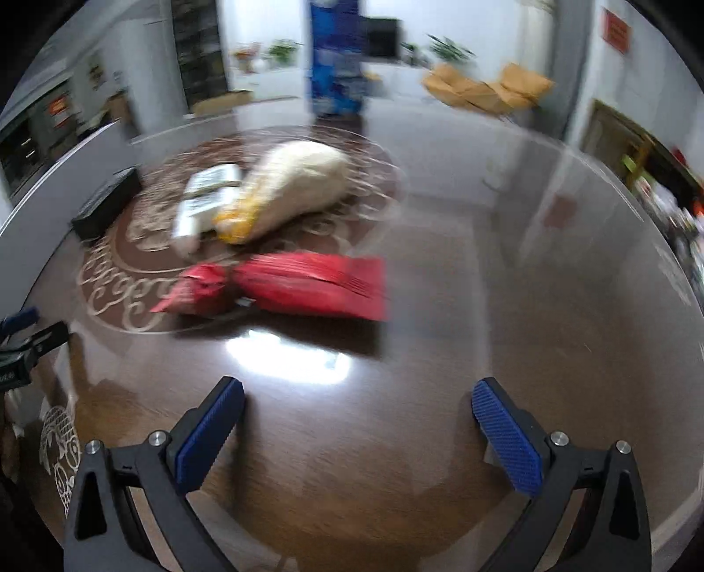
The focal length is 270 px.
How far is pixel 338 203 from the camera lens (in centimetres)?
19.7

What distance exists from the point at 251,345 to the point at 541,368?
0.155m

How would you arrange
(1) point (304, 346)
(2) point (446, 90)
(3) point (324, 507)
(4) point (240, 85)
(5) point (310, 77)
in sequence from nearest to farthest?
(3) point (324, 507), (1) point (304, 346), (5) point (310, 77), (2) point (446, 90), (4) point (240, 85)

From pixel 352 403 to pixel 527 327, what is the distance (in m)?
0.107

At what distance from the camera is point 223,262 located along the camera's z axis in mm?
164

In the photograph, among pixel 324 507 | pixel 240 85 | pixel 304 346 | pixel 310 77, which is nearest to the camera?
pixel 324 507

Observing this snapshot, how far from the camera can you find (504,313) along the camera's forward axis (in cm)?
13.9

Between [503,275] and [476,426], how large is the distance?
9.8 centimetres

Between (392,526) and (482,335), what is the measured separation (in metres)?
0.103

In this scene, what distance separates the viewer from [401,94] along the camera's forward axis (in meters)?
1.936

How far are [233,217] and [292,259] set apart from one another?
0.223 feet

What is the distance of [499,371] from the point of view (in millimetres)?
120

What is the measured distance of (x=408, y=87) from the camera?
6.107 feet

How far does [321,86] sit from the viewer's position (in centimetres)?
26.8

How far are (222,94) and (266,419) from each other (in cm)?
344.7

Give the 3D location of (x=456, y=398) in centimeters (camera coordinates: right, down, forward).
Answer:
(4.6, 4.5, 11.3)

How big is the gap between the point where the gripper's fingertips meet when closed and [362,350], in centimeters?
1.3

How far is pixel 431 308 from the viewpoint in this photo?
0.142 meters

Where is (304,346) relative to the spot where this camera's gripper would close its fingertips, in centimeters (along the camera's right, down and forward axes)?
(-2.7, -1.4, 0.1)

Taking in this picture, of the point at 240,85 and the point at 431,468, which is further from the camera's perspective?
the point at 240,85

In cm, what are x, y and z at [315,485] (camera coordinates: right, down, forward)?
(-1.7, 7.6, 9.2)

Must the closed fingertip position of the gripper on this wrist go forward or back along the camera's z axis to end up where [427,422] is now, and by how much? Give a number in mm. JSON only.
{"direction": "back", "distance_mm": 22}

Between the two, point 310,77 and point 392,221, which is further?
point 310,77

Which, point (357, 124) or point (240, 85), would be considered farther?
point (240, 85)

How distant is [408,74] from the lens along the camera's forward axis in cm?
176.0

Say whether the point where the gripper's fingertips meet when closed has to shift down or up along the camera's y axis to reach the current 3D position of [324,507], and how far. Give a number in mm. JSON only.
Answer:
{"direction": "down", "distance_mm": 48}

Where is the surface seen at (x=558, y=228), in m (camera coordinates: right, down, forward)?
(0.183, -0.066, 0.190)
